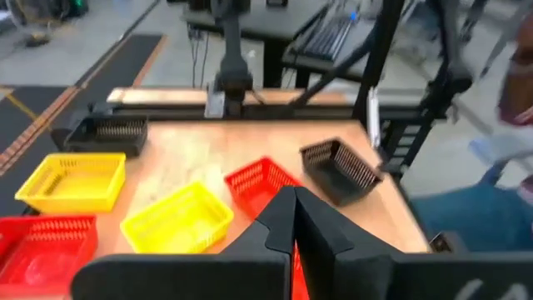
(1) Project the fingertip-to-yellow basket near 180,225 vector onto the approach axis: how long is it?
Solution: 32.2cm
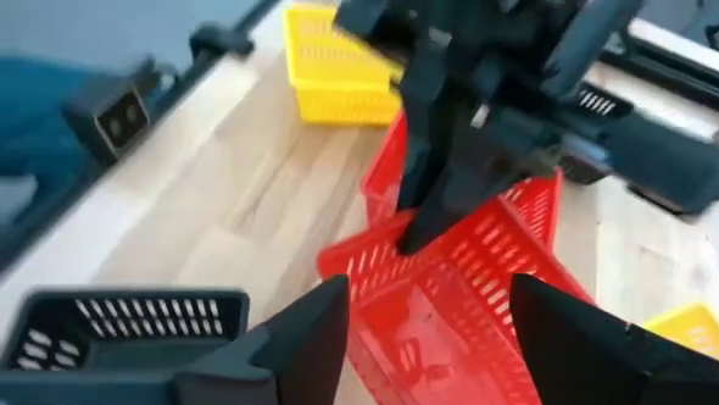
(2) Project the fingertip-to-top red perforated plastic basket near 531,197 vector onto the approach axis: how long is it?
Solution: 25.2cm
